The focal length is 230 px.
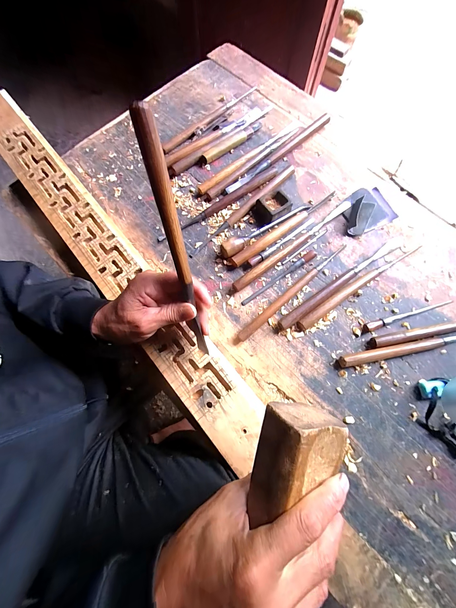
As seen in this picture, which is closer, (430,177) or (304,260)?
(304,260)

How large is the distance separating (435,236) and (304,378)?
0.34 meters

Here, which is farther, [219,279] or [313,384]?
[219,279]

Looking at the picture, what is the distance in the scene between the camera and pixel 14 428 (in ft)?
0.76

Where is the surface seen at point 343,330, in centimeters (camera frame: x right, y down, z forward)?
(18.3, 4.2, 36.7)

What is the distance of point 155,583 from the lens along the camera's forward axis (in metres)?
0.18

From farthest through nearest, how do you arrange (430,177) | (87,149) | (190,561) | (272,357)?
(430,177) → (87,149) → (272,357) → (190,561)

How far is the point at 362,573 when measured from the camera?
0.935 ft

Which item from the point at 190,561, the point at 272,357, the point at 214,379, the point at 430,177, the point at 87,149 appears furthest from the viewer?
the point at 430,177

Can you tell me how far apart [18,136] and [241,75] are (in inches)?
19.15

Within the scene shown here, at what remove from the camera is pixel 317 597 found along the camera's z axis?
6.59 inches

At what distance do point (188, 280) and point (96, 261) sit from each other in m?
0.22

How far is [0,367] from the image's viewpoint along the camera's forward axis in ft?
0.78

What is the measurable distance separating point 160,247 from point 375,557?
528 mm

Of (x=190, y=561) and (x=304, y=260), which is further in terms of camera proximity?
(x=304, y=260)

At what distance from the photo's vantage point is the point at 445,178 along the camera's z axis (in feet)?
4.37

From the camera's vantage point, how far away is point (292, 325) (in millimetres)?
363

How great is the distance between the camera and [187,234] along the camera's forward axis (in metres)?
0.42

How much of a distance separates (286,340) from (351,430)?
15.1 cm

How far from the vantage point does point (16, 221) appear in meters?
1.05

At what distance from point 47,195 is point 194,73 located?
43.0 cm

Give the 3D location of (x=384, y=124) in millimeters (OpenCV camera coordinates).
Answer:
(923, -1062, 1375)

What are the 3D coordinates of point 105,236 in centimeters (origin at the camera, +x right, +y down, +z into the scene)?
(-20.5, -11.3, 38.9)
